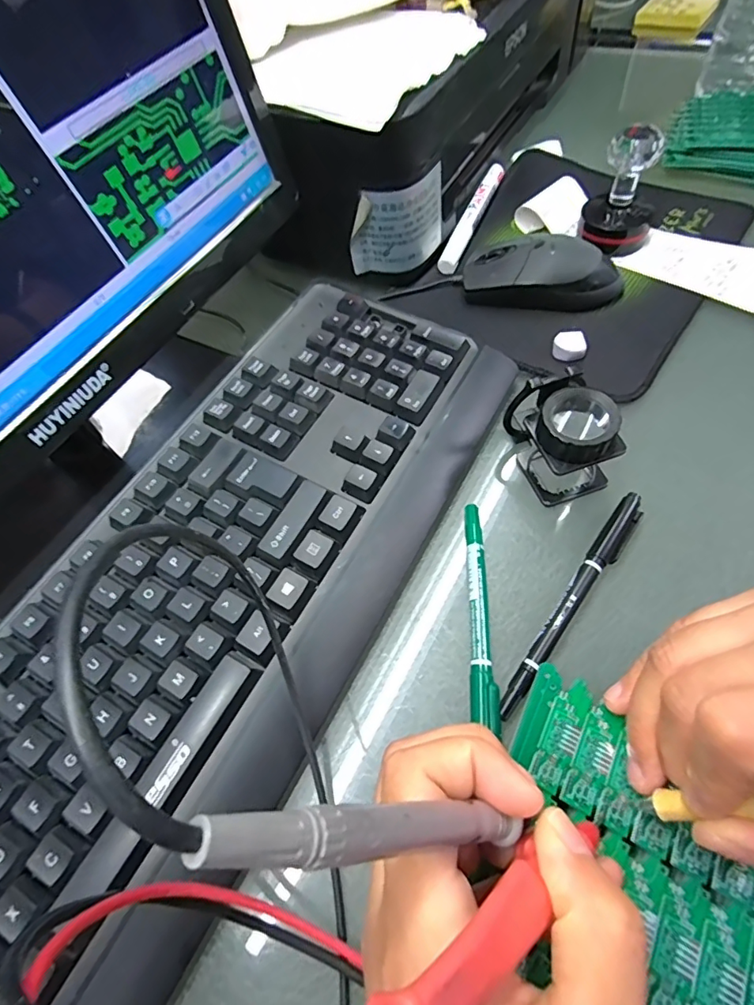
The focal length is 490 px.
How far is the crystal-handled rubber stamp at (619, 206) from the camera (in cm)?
36.5
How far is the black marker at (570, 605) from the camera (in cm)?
24.5
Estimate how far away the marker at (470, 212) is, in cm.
42.1
